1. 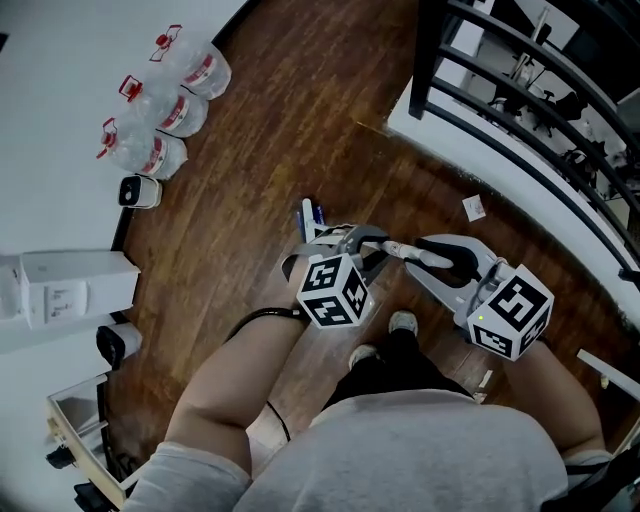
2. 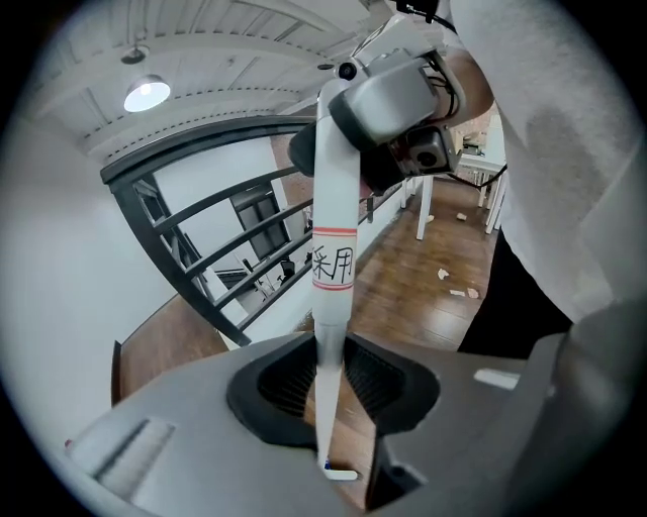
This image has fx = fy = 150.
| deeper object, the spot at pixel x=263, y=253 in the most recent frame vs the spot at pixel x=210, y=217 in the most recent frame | the spot at pixel x=263, y=253 in the most recent frame |
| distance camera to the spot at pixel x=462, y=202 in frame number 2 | 188 centimeters |
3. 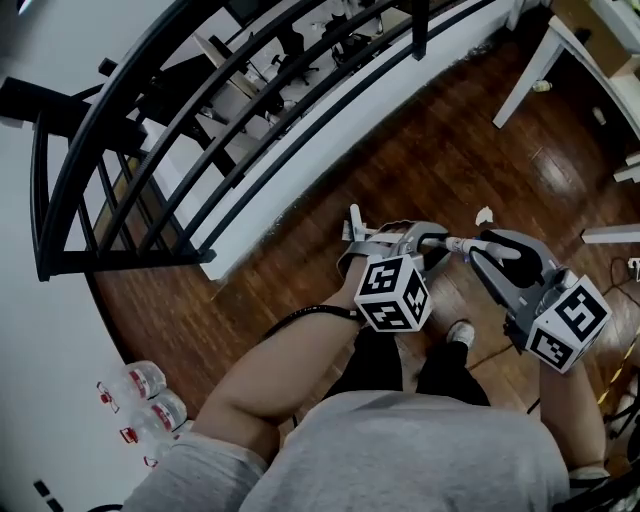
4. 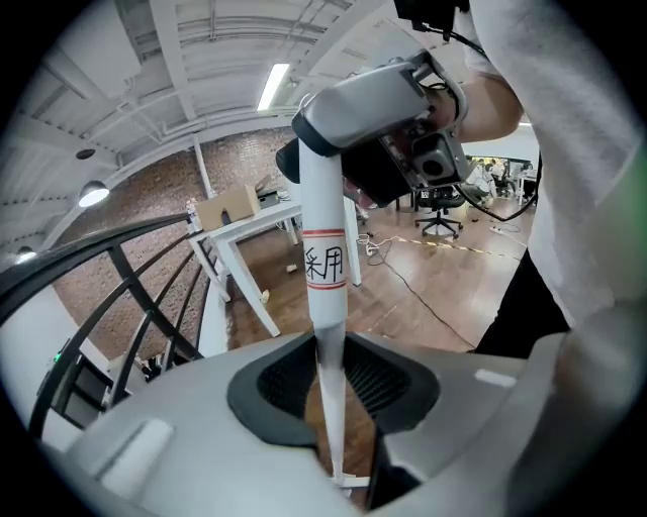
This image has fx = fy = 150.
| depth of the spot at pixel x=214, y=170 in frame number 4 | 252 centimeters |
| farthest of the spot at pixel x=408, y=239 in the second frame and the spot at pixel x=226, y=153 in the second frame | the spot at pixel x=226, y=153 in the second frame |
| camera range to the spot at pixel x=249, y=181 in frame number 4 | 299 centimeters |
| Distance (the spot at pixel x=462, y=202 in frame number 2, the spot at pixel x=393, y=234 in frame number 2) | 168 centimeters |
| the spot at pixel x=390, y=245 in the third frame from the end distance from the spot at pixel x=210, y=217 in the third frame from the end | 568 centimeters |
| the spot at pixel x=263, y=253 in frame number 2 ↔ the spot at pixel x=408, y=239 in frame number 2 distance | 682 centimeters |
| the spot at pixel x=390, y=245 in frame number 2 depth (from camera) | 129 centimeters |
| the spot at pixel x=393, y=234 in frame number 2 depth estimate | 143 centimeters |
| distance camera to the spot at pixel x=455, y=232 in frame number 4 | 151 centimeters |
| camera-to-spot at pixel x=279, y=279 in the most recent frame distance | 158 centimeters |
